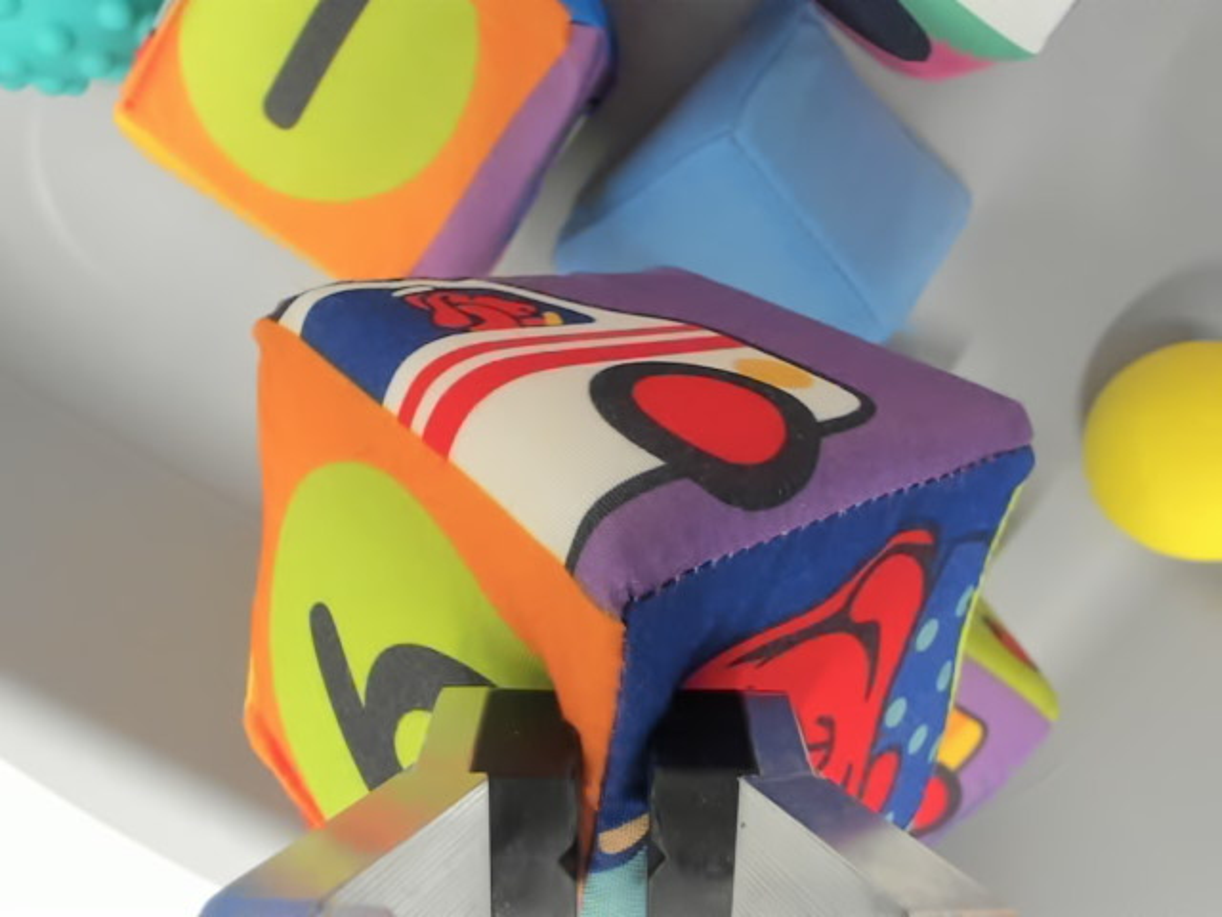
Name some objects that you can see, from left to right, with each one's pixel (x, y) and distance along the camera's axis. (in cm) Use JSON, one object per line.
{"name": "teal spiky ball", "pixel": [52, 46], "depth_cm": 22.4}
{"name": "yellow ball", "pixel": [1154, 436], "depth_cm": 25.9}

